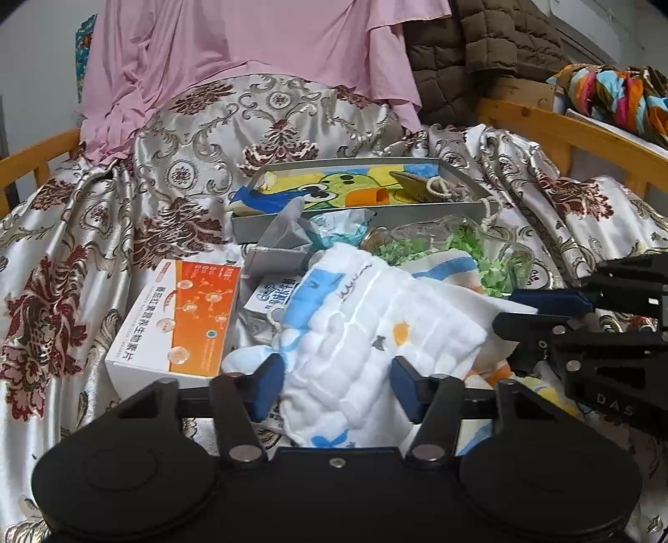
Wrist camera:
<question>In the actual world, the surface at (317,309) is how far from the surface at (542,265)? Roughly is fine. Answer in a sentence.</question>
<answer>The estimated distance from the surface at (542,265) to the surface at (317,309) is 27 centimeters.</answer>
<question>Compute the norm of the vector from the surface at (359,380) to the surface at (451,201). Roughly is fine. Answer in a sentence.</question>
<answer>The real-world distance between the surface at (359,380) and the surface at (451,201) is approximately 31 centimeters.</answer>
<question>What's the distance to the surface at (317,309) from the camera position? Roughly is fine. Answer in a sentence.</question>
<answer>From where the picture was taken, the surface at (317,309) is about 17 centimeters away.</answer>
